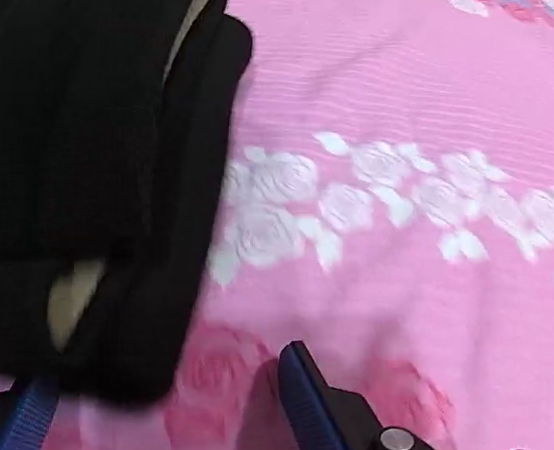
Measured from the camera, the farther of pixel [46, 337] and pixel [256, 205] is pixel [256, 205].
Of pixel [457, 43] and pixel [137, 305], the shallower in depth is pixel [137, 305].
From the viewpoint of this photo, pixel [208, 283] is 13.6 cm away.
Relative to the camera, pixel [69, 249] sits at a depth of 10.2 cm.
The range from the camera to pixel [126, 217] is 10.4 cm.
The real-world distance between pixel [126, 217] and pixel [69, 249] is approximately 1.6 cm.
